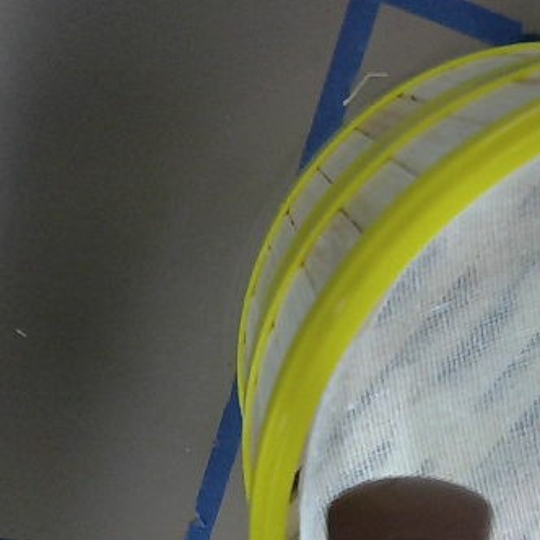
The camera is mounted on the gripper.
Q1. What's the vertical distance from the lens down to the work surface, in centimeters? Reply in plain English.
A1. It's 26.8 cm up.

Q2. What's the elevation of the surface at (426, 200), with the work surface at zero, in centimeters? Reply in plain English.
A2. Its height is 11.9 cm.

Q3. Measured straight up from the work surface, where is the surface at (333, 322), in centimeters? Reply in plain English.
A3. Its height is 12.0 cm.

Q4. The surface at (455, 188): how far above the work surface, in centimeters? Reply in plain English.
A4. It's 12.0 cm up.

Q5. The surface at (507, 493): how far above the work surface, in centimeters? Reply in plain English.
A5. It's 8.7 cm up.

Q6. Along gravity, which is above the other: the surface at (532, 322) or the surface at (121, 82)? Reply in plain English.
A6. The surface at (532, 322) is higher.

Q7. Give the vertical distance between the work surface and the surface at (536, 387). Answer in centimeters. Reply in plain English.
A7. It's 8.7 cm up.

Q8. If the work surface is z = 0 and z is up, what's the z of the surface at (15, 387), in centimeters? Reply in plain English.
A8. It's 0.0 cm up.

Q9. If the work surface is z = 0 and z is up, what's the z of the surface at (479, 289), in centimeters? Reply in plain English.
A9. Its height is 8.8 cm.

